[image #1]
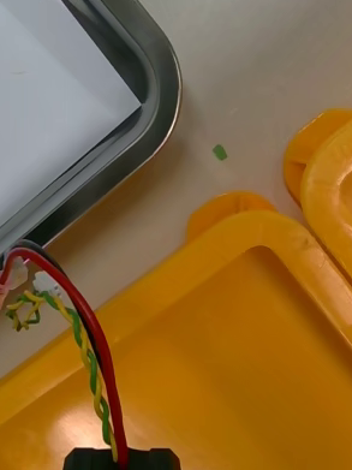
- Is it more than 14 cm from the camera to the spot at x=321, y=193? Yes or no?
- Yes
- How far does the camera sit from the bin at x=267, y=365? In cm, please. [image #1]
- 28.4 cm
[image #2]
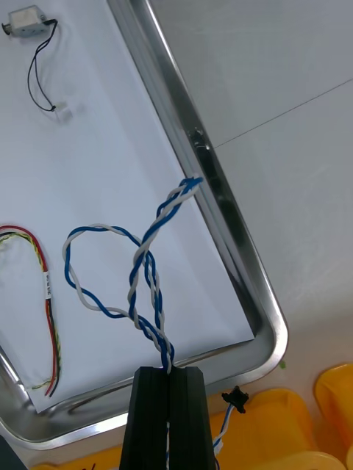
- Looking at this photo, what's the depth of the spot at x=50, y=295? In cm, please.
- 24.1 cm
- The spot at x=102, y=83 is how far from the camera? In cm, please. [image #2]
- 20.0 cm
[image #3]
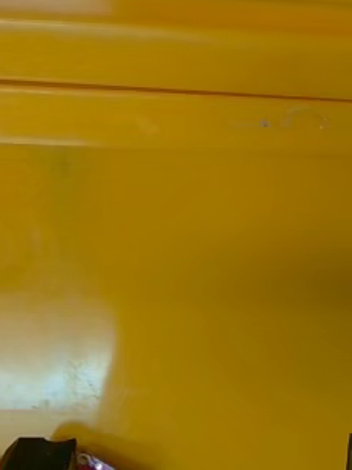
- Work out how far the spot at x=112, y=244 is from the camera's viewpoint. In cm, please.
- 23.2 cm
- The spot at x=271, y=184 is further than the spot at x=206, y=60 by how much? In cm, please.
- 7.9 cm
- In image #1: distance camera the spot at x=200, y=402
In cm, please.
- 29.2 cm
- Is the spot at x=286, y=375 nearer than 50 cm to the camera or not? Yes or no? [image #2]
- Yes
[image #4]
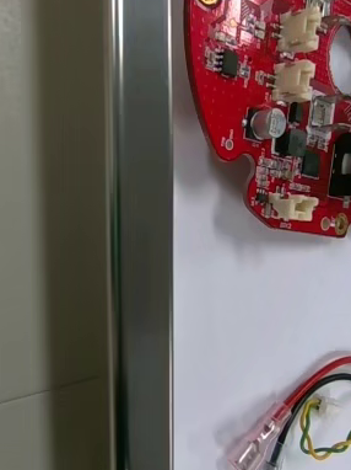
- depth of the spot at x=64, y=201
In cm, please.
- 10.1 cm
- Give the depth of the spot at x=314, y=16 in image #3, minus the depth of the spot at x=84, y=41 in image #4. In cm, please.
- 7.6 cm
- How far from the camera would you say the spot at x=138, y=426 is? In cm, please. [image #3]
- 26.9 cm
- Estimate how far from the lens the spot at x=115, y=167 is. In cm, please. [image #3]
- 21.8 cm
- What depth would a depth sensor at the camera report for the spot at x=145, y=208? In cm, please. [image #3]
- 22.5 cm
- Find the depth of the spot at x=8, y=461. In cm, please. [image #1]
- 31.0 cm
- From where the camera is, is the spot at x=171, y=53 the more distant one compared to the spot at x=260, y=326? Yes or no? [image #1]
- No
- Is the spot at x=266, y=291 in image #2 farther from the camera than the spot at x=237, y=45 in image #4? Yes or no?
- Yes
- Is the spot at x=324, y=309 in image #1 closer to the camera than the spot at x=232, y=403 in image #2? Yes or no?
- Yes
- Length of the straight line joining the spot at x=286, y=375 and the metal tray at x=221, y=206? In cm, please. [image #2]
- 17.1 cm
